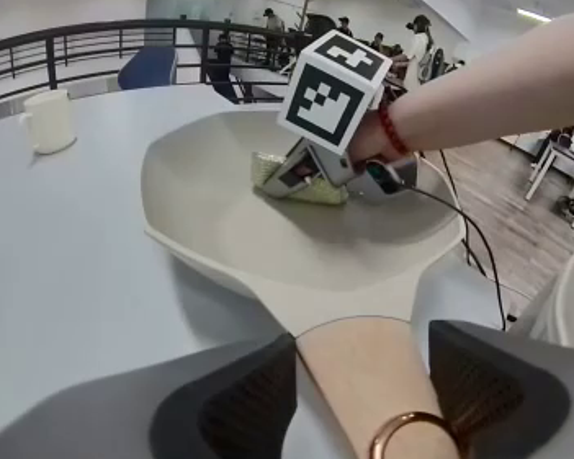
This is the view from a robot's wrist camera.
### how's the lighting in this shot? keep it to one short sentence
it's bright and fairly even, with only soft shadows on the table.

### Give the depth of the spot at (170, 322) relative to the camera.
Looks like 202mm.

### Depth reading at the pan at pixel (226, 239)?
It's roughly 269mm from the lens.

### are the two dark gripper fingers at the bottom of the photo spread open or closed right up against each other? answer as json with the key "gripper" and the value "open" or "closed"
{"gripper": "open"}

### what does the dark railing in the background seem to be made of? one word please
metal

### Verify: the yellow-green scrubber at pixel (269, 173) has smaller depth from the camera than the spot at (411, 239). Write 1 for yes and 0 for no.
0

